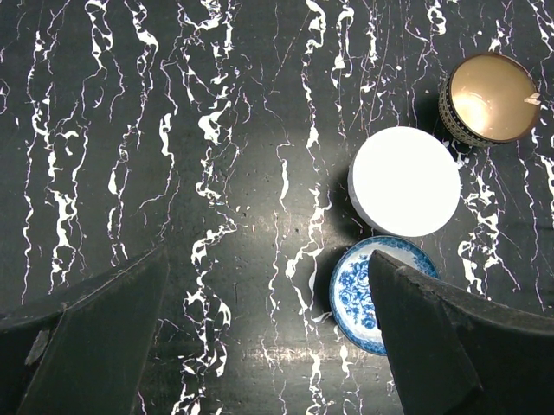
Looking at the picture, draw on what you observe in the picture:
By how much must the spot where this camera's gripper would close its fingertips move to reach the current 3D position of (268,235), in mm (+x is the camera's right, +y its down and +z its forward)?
(0, 11, 243)

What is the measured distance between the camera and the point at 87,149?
1.276 feet

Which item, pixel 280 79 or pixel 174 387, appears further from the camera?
pixel 280 79

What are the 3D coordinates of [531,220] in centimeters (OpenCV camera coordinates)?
(33.3, 1.3, 42.6)

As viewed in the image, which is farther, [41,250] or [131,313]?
[41,250]

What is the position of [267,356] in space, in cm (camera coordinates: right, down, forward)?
(-0.3, 16.1, 37.1)

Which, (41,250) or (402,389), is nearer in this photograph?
(402,389)

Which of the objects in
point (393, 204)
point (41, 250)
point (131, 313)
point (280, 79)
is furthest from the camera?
point (280, 79)

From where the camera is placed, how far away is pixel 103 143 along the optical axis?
391 mm

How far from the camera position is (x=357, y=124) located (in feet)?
1.393

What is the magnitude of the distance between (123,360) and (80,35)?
443mm

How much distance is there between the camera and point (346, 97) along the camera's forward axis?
42.9cm

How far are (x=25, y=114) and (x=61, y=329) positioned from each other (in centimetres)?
42.0

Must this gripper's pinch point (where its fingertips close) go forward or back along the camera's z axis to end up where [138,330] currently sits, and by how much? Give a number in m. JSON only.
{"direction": "back", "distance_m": 0.035}

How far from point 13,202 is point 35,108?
112 millimetres

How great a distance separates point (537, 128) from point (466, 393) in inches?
20.04

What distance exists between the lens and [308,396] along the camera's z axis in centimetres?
36.8

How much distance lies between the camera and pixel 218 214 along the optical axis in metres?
0.391

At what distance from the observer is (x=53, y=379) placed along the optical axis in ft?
0.226

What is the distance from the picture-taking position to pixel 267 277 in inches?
15.13

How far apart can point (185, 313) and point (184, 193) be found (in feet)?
0.441

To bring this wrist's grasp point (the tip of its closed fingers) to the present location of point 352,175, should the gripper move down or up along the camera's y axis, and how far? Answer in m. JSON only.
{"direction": "up", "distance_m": 0.055}

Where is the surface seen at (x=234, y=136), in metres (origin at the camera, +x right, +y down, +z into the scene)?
(-0.044, -0.089, 0.407)

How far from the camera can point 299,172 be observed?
0.408 m

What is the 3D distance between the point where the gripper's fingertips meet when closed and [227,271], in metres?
0.242

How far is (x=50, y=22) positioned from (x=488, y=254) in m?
0.607

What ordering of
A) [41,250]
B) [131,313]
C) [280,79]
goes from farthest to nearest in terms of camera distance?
1. [280,79]
2. [41,250]
3. [131,313]
